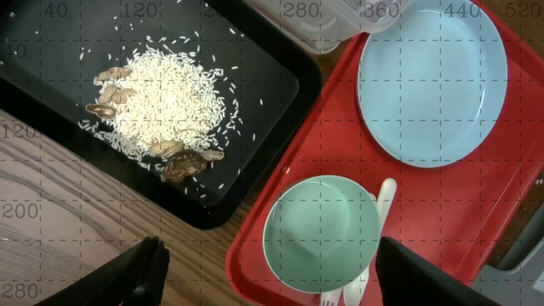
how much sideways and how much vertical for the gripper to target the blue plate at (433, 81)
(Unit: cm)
right by 18.4 centimeters / up by 0.9 centimeters
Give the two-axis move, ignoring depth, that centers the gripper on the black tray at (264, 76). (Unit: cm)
left by 0.8 centimeters / up by 1.9 centimeters
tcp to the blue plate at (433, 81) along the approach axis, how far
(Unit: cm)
approx. 24.9 centimeters
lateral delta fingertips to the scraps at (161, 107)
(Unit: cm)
left by 10.5 centimeters
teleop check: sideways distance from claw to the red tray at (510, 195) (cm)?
right by 30.8 centimeters
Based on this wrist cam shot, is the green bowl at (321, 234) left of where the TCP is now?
no
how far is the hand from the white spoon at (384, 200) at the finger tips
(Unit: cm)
approx. 25.9 centimeters
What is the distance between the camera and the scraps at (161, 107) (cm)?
approx. 26.2 centimeters
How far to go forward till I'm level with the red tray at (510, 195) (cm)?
approx. 22.3 centimeters
